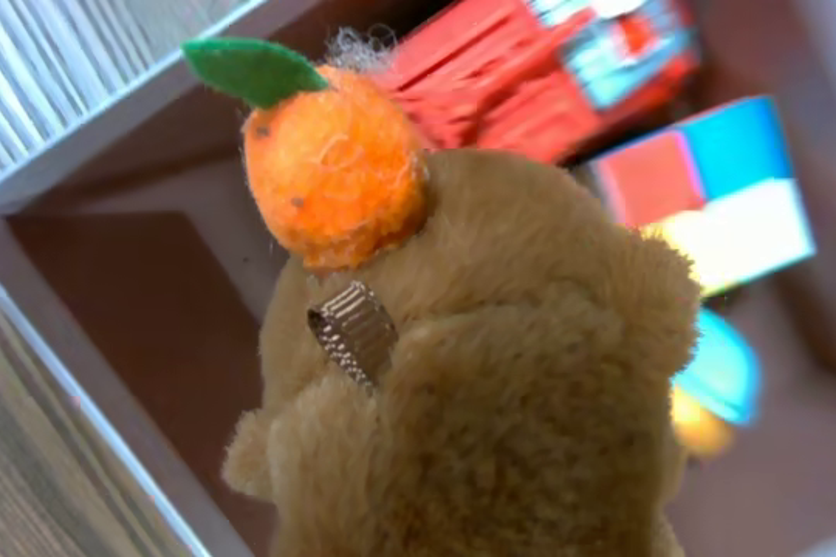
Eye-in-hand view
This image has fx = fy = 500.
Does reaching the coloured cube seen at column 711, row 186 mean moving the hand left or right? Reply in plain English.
To bring the tool in line with the coloured cube seen at column 711, row 186, nudge it right.
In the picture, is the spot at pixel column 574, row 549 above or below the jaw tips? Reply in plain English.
The spot at pixel column 574, row 549 appears below the jaw tips in the picture.
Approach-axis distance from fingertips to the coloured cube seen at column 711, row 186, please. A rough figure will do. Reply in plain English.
The gripper's remaining advance to be level with the coloured cube seen at column 711, row 186 is 7 cm.
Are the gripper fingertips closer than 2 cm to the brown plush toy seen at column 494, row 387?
no
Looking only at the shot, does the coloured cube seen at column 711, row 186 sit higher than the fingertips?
Yes.
